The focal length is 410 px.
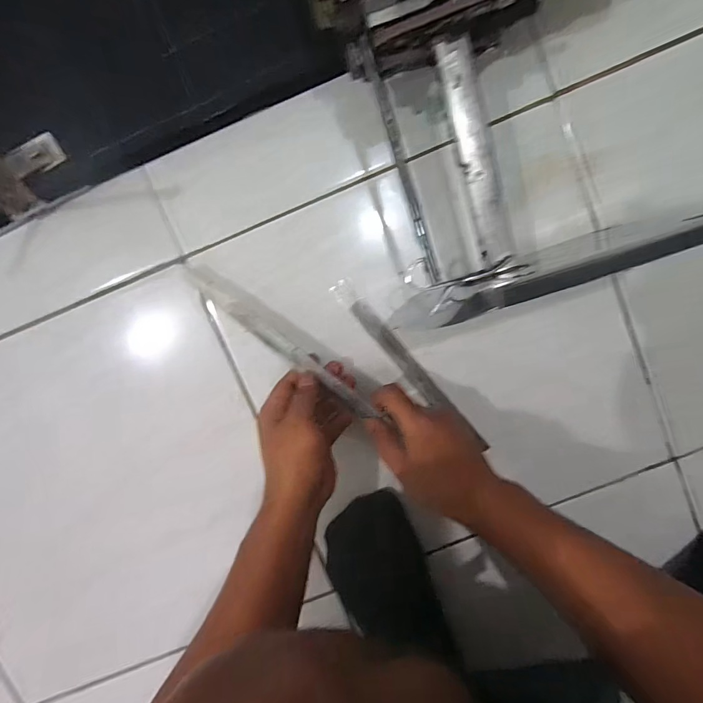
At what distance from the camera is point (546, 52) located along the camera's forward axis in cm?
39.4

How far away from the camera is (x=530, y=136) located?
0.41 meters

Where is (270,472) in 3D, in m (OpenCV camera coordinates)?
(-0.069, 0.103, 0.350)

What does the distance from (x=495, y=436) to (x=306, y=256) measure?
0.923ft

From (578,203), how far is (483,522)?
32.1 centimetres

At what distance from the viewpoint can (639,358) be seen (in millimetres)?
438

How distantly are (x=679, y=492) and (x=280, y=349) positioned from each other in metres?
0.47

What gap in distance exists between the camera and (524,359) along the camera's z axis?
1.461 feet

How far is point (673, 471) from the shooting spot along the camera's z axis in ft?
1.50

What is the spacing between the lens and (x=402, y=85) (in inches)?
15.28

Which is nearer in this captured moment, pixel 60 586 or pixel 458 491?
pixel 458 491

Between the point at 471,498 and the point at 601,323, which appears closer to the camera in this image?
the point at 471,498

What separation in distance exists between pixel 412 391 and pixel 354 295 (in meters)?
0.12

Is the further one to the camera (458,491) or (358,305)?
(358,305)

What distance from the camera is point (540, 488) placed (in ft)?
1.50

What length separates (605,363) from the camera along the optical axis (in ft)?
1.45

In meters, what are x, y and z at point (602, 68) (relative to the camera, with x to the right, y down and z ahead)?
(0.241, -0.271, 0.395)

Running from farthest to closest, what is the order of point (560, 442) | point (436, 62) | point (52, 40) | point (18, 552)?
point (18, 552)
point (560, 442)
point (52, 40)
point (436, 62)

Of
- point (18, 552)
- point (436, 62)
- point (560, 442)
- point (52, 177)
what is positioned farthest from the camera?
point (18, 552)

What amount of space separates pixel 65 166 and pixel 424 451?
0.43m

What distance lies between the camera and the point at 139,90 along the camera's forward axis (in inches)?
14.94

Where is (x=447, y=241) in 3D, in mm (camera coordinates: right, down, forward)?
(99, -114, 427)

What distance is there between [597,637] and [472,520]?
0.10m
